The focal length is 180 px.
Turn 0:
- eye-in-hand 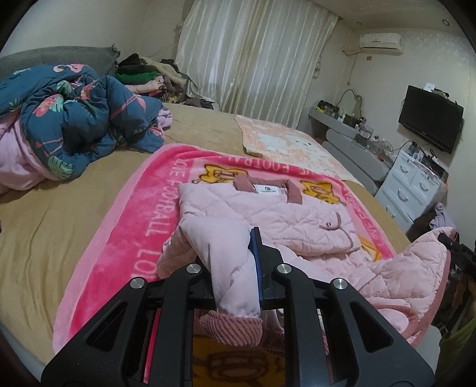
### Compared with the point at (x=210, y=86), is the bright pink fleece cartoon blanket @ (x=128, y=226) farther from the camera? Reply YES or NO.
NO

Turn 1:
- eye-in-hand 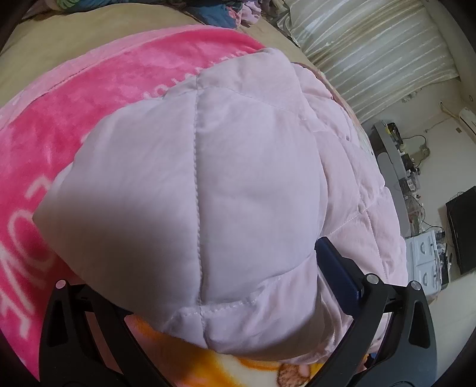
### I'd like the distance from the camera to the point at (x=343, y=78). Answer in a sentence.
The z-distance from the camera to the point at (x=343, y=78) is 1.82 m.

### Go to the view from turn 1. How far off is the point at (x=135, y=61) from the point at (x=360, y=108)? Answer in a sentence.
The actual distance between the point at (x=360, y=108) and the point at (x=135, y=61) is close to 2.83 m.

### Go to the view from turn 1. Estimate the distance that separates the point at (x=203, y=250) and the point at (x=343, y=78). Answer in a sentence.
The Euclidean distance from the point at (x=203, y=250) to the point at (x=343, y=78) measures 2.73 m.

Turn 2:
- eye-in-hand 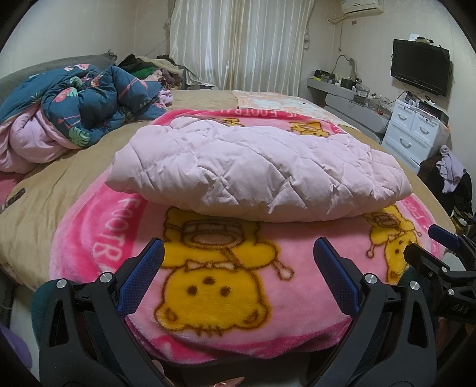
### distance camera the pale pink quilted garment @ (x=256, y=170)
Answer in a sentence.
The pale pink quilted garment @ (x=256, y=170) has a depth from the camera of 0.25 m.

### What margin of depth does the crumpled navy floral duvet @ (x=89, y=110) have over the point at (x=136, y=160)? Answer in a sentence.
Seen from the camera, the crumpled navy floral duvet @ (x=89, y=110) lies further off than the point at (x=136, y=160) by about 0.34 m.

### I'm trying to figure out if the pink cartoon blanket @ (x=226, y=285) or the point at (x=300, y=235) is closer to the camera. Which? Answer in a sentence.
Between the pink cartoon blanket @ (x=226, y=285) and the point at (x=300, y=235), the one more in the foreground is the pink cartoon blanket @ (x=226, y=285).

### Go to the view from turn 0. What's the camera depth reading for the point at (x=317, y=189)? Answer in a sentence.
The estimated depth of the point at (x=317, y=189) from the camera is 0.74 m.

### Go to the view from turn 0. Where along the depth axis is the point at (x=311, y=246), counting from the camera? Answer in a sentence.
Relative to the camera, the point at (x=311, y=246) sits at a depth of 0.38 m.

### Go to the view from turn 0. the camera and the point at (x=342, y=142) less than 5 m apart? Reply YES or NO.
YES

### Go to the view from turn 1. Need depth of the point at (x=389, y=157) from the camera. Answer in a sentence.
The z-distance from the camera to the point at (x=389, y=157) is 1.64 m.

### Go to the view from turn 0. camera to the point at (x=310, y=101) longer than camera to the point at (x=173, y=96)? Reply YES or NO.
YES

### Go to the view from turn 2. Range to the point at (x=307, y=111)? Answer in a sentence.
The range from the camera to the point at (x=307, y=111) is 1.14 m.

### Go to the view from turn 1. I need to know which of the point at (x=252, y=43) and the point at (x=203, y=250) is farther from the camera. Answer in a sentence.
Of the point at (x=252, y=43) and the point at (x=203, y=250), the one with the larger depth is the point at (x=252, y=43).

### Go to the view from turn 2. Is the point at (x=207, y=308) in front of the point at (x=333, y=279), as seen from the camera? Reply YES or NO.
NO

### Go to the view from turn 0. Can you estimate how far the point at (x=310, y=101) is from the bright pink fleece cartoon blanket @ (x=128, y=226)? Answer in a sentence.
Between the bright pink fleece cartoon blanket @ (x=128, y=226) and the point at (x=310, y=101), the distance is 3.15 m.

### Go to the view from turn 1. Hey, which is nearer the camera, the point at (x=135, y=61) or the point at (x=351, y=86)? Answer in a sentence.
The point at (x=135, y=61) and the point at (x=351, y=86) differ in depth, and the closer of them is the point at (x=135, y=61).

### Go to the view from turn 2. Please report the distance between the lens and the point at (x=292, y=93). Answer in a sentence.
In camera coordinates, the point at (x=292, y=93) has a depth of 2.70 m.

